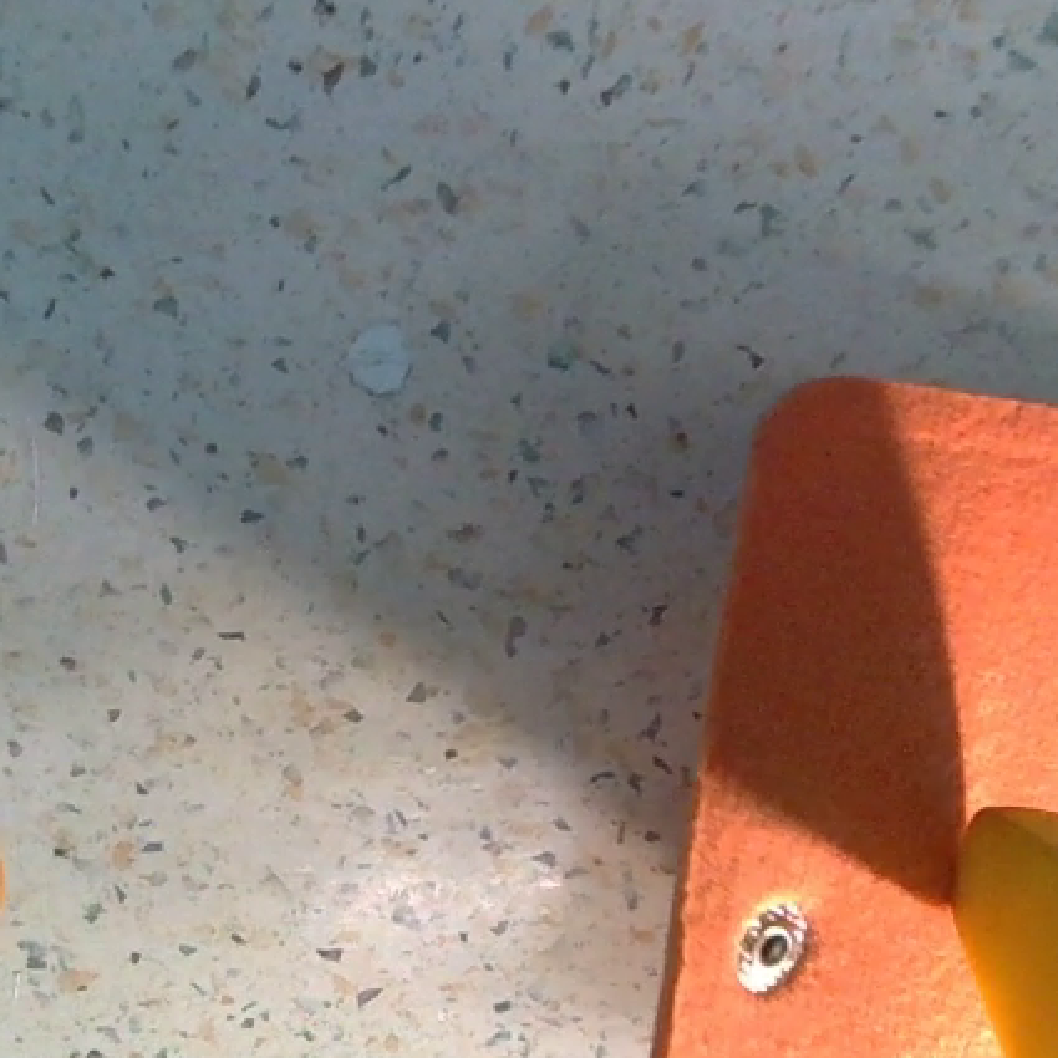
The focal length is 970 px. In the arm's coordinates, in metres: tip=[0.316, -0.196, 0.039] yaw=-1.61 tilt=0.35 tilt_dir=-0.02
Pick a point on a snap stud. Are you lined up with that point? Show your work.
Snap stud: at (775, 942)
Going straight down, the gripper lands at: (474, 750)
Offset right in the picture ≈ 0.028 m
Offset up in the picture ≈ -0.006 m
Picture right, in the arm's axes = (cos(yaw), sin(yaw)) = (cos(-1.61), sin(-1.61)) = (-0.039, -0.999)
Picture up, in the arm's axes = (-sin(yaw), cos(yaw)) = (0.999, -0.039)
Move = offset right · picture right + offset up · picture up = 0.028 · (-0.039, -0.999) + (-0.006) · (0.999, -0.039) = (-0.007, -0.028) m
New position = tip + move = (0.316, -0.196) + (-0.007, -0.028) = (0.309, -0.224) m
Distance to move = √((-0.007)² + (-0.028)²) = 0.029 m
Lined up (within 0.02 m)? 0.029 ≥ 0.02, so no
